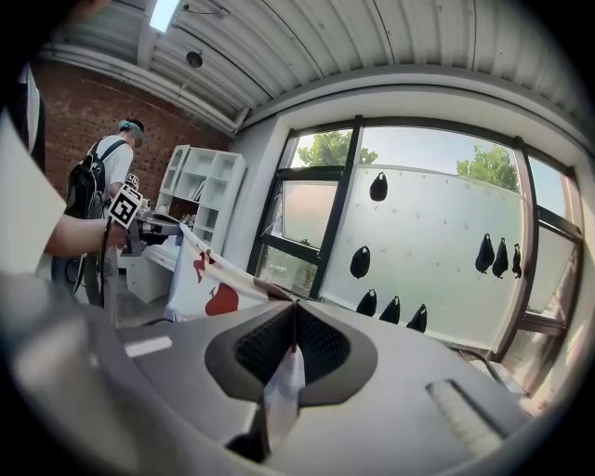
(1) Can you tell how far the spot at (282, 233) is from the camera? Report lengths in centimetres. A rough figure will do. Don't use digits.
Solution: one hundred seventy-one centimetres
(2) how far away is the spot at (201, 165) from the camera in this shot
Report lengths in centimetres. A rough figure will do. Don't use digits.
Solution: one hundred fifty-four centimetres
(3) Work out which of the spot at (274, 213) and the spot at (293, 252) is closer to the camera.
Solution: the spot at (293, 252)
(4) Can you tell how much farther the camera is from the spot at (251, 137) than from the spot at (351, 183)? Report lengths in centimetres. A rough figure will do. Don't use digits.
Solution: sixty-one centimetres
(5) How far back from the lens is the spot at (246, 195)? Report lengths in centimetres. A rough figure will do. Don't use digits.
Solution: one hundred fifty-three centimetres
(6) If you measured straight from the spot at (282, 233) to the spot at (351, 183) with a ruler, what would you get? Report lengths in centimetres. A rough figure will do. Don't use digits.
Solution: ninety-seven centimetres
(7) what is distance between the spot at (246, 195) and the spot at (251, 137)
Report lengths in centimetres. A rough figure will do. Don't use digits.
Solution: one hundred one centimetres
